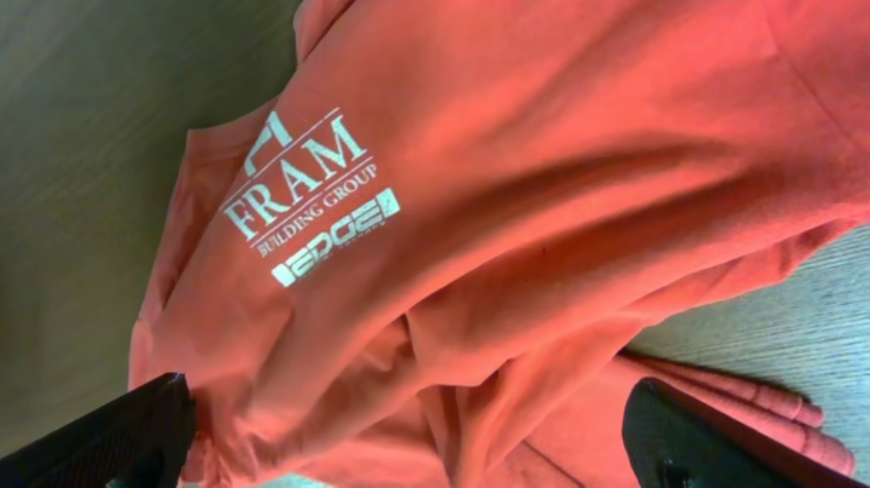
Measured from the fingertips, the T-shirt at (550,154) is 16.0 centimetres away.
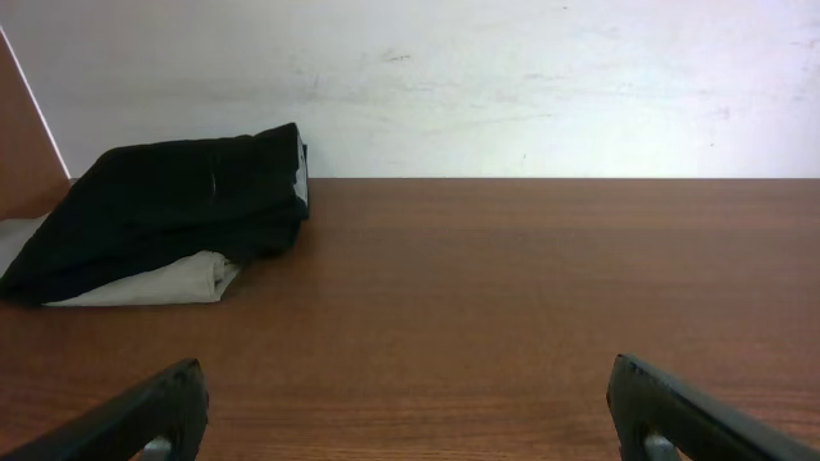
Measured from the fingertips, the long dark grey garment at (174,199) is 43.7 centimetres away.
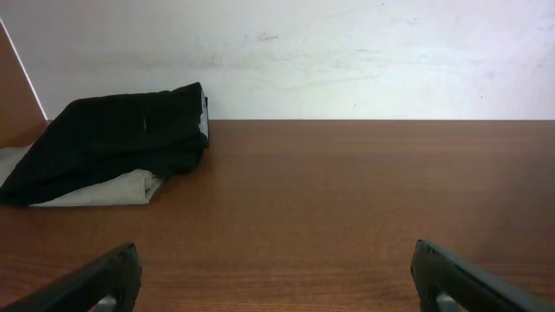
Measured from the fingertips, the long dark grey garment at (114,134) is 43.9 centimetres away.
